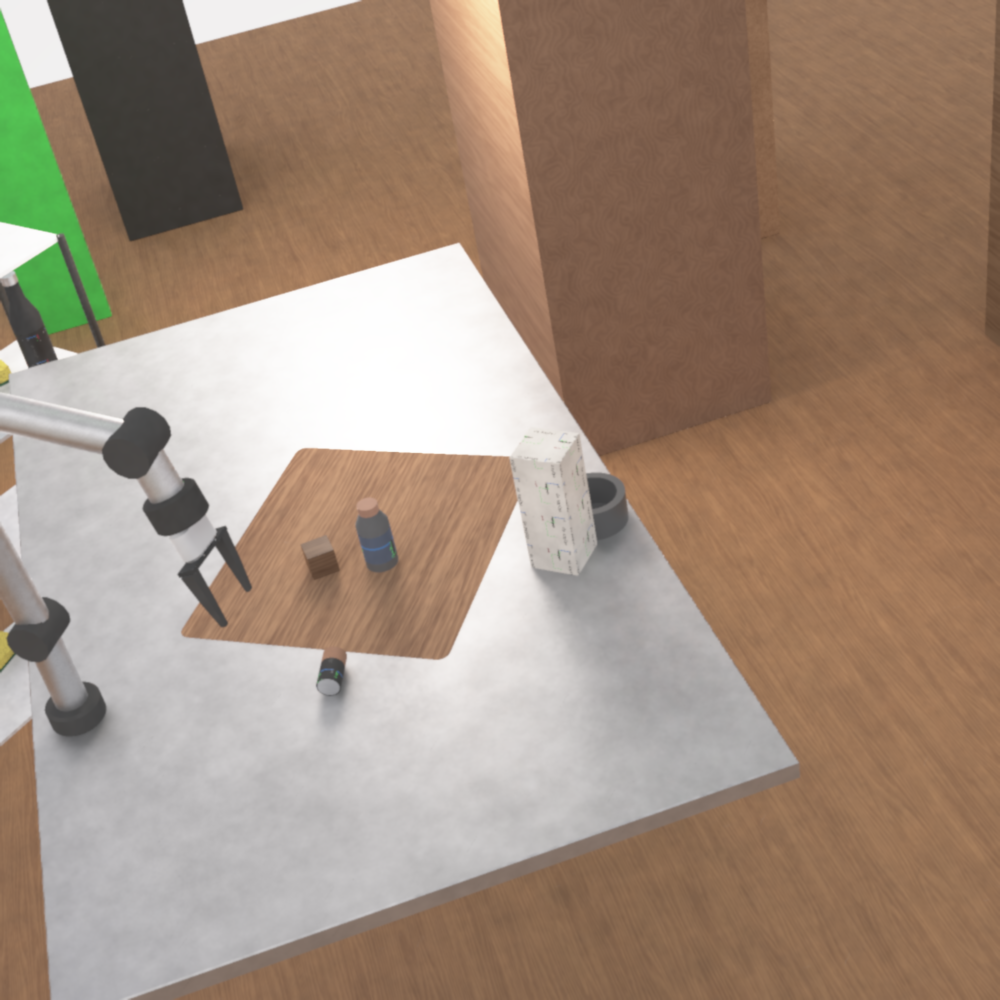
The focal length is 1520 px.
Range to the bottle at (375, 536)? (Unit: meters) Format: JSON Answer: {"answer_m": 2.16}
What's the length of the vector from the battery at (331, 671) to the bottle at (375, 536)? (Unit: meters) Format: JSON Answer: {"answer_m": 0.24}
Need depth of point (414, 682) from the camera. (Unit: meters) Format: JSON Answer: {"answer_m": 2.01}
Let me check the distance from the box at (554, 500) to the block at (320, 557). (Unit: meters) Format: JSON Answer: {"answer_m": 0.37}
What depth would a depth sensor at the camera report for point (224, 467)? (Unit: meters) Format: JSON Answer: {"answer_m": 2.49}
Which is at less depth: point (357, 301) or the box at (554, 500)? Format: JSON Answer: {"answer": "box at (554, 500)"}
